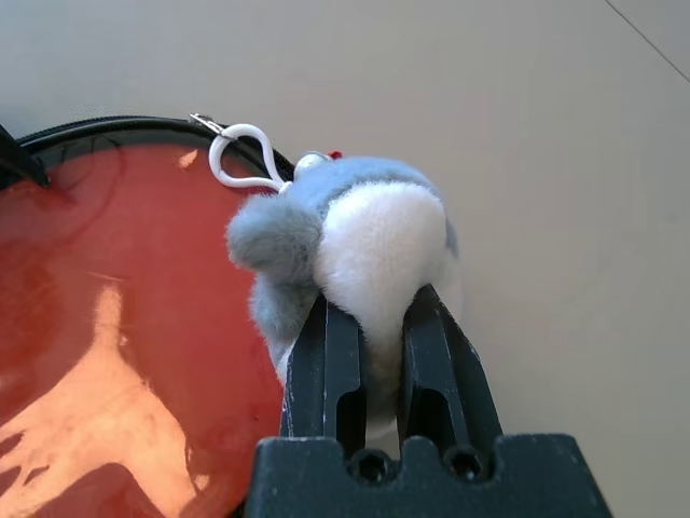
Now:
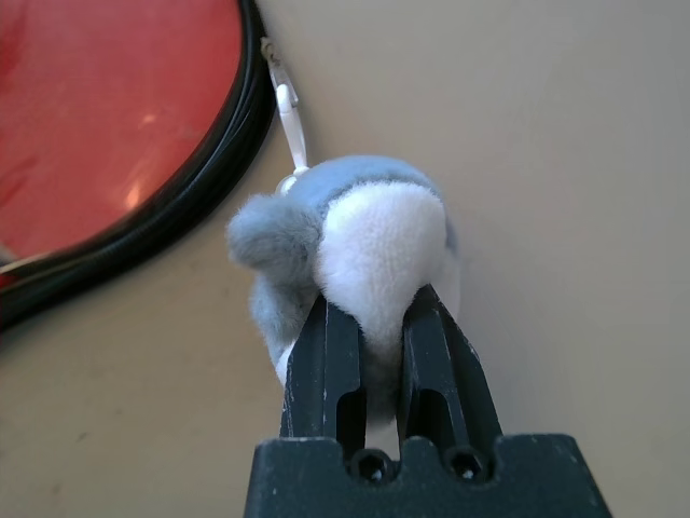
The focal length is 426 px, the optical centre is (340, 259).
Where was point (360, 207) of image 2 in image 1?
moved
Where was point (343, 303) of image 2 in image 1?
moved
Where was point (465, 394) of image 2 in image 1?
on the gripper
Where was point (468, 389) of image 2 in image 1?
on the gripper
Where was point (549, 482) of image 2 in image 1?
on the gripper
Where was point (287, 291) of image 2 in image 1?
moved
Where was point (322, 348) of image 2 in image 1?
on the gripper
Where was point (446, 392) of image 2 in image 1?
on the gripper
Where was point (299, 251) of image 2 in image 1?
moved
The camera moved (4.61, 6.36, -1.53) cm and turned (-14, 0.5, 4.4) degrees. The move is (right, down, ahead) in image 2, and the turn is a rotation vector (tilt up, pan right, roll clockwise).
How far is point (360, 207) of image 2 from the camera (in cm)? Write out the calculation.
In image 1: it moved, so can't triangulate
Estimated depth: about 10.3 cm
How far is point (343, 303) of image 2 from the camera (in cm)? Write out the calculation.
In image 1: it moved, so can't triangulate
Estimated depth: about 9.9 cm
